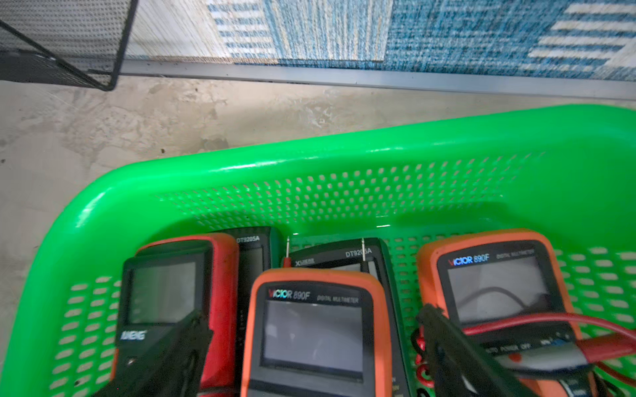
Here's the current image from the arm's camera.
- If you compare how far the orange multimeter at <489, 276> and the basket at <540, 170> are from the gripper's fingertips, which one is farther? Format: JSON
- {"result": "basket"}
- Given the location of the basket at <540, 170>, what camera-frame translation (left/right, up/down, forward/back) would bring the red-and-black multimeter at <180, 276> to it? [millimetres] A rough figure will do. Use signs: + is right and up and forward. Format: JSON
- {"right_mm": 228, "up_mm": 65, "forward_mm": -15}
